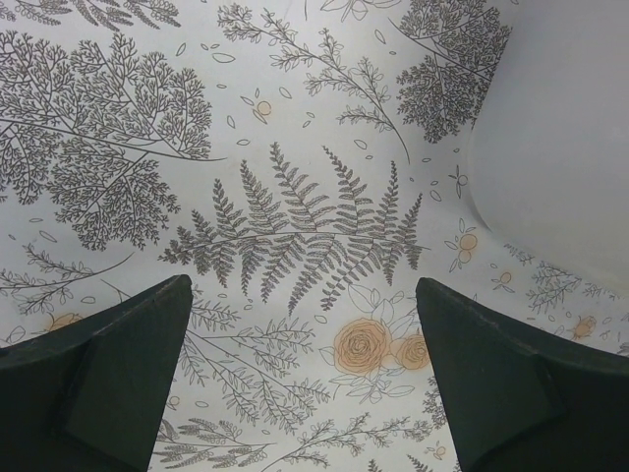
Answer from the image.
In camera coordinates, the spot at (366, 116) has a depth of 220 mm.
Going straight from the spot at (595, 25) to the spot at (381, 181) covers 117 mm.
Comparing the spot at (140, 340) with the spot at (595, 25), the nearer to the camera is the spot at (140, 340).
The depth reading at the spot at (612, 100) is 145 mm.
